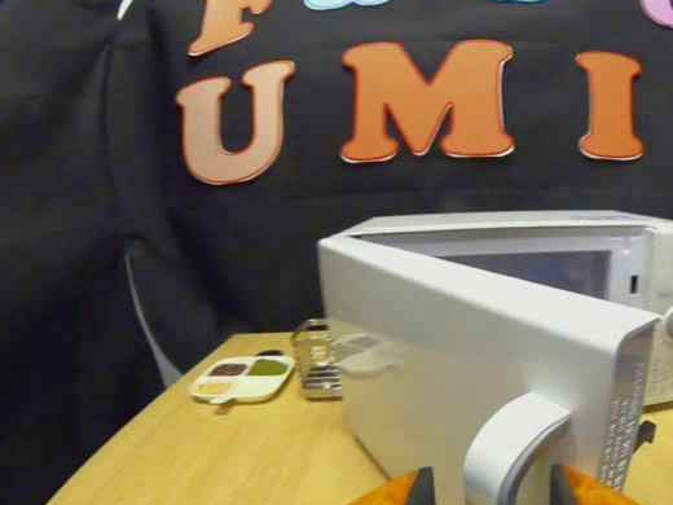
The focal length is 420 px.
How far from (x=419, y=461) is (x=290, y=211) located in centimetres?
78.2

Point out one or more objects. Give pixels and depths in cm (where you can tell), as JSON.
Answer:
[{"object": "white microwave", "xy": [563, 257]}, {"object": "divided plate", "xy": [242, 380], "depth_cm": 65.6}]

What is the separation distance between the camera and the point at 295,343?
2.016 ft

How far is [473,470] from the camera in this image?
0.126m

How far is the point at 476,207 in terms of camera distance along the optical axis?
33.58 inches

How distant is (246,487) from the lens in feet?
1.252

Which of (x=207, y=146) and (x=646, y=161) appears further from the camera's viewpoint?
(x=207, y=146)

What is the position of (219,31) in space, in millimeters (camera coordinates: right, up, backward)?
(-377, 657, -944)

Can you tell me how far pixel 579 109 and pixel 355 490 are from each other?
3.035 ft

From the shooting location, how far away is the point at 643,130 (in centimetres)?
73.0

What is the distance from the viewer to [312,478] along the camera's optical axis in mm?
387

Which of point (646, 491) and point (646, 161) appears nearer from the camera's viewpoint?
point (646, 491)

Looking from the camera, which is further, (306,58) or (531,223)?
(306,58)

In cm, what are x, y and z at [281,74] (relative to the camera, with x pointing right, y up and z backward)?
(-16.5, 47.1, -90.6)

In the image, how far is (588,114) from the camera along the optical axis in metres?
0.763

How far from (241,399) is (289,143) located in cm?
62.2

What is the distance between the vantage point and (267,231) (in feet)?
3.268

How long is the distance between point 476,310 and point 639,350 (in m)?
0.073
